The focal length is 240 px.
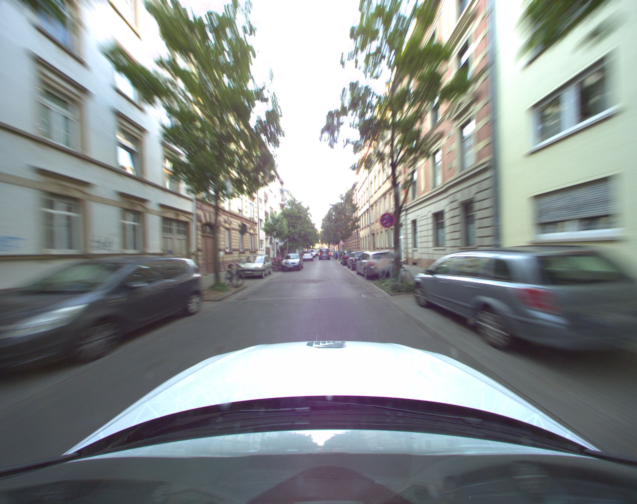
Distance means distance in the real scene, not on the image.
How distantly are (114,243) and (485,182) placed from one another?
14923 millimetres

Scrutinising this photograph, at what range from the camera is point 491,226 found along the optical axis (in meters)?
9.28

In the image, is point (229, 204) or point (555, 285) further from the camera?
point (229, 204)

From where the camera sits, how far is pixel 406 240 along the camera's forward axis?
19.0 metres

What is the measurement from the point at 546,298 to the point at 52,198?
12.2 metres

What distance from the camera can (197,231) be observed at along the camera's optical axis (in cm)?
1544

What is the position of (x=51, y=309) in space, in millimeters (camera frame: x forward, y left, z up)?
(3325, 3784, -808)

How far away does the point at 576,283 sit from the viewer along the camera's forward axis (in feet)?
9.54

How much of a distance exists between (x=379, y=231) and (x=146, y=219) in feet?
74.2

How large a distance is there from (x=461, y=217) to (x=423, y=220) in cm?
446

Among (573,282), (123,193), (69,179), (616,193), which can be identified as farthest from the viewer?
(123,193)

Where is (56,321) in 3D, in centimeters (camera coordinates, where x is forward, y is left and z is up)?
(340, 379, -100)

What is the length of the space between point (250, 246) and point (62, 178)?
19193 millimetres

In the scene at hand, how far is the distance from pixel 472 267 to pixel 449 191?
9.55 metres

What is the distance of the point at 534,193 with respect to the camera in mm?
7530

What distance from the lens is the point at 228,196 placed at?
505 inches

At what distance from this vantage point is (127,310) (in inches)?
167

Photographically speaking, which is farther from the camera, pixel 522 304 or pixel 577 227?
pixel 577 227

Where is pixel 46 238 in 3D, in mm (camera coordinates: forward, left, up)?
(7109, 8250, 366)

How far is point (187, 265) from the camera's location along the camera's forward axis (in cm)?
642

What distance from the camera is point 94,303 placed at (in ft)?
12.2

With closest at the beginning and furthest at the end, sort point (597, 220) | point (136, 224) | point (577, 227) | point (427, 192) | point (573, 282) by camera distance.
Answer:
point (573, 282) → point (597, 220) → point (577, 227) → point (136, 224) → point (427, 192)

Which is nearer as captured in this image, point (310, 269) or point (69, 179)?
point (69, 179)
